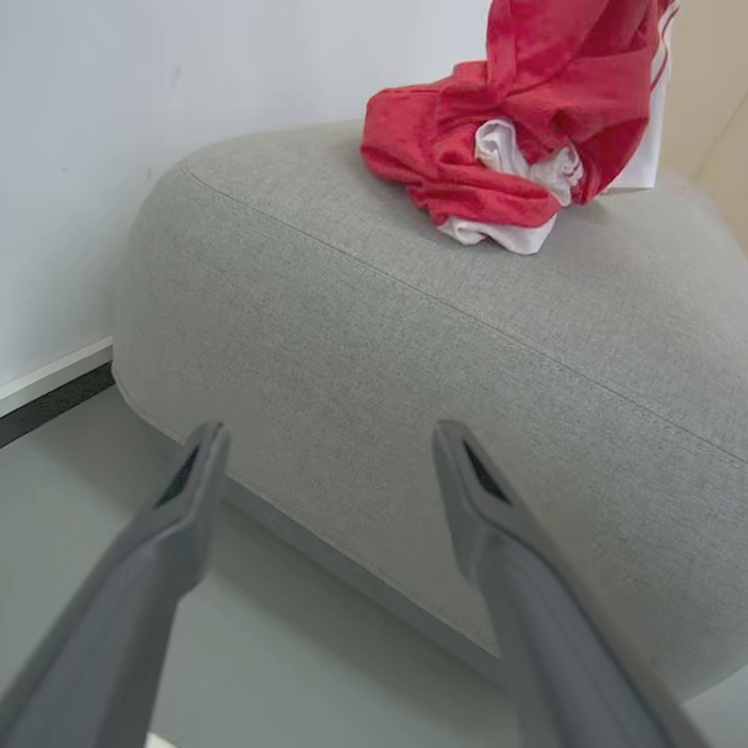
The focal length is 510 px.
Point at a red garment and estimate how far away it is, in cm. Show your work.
Location: (564, 74)
Endpoints: (367, 113), (647, 113)
Apparent size = 647 - 367 = 280 px
Physical size ≈ 18.2 cm
Distance = focal length · physical size / apparent size = 510 · 18.2 / 280 = 33.1 cm
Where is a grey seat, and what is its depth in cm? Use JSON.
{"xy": [324, 328], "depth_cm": 34.0}
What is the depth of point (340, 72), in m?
0.730
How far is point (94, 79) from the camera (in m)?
0.419
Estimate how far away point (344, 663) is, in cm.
45.0
